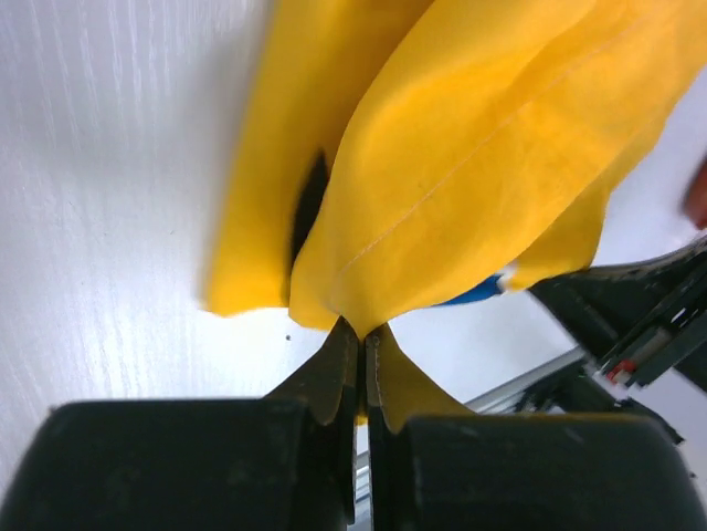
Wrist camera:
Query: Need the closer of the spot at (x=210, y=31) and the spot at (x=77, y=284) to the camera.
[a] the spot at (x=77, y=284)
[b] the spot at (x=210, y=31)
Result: b
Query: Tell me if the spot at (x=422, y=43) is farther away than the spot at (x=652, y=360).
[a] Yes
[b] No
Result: b
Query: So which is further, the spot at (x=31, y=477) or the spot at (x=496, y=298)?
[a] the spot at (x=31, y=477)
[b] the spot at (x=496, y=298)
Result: b
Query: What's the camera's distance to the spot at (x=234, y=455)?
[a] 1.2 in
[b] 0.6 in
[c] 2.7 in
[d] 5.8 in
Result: a
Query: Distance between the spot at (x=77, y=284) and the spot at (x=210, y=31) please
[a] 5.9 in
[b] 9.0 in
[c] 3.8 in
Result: c
